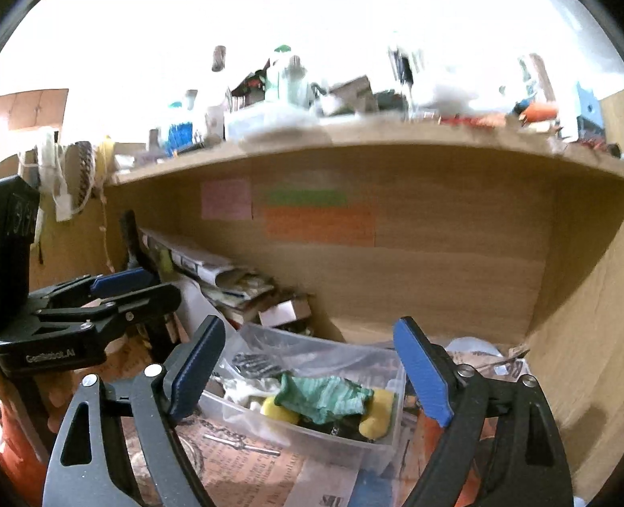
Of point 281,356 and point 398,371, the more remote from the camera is point 281,356.
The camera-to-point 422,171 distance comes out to thirty-four centimetres.
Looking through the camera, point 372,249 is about forty centimetres away.
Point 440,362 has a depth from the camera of eight centimetres.
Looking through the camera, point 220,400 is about twenty-three centimetres away.
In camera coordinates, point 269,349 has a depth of forty centimetres.
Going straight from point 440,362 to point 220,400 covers twenty-five centimetres.
